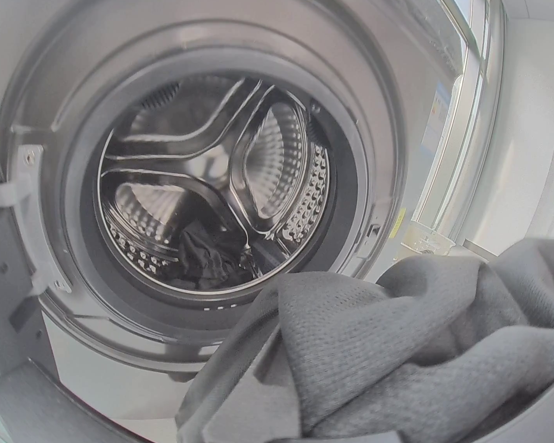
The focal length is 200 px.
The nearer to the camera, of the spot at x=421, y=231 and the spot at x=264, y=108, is the spot at x=264, y=108.
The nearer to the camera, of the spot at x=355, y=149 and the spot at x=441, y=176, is the spot at x=355, y=149.
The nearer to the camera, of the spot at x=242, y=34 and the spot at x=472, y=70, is the spot at x=242, y=34.
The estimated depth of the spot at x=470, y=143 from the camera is 1.254 meters.
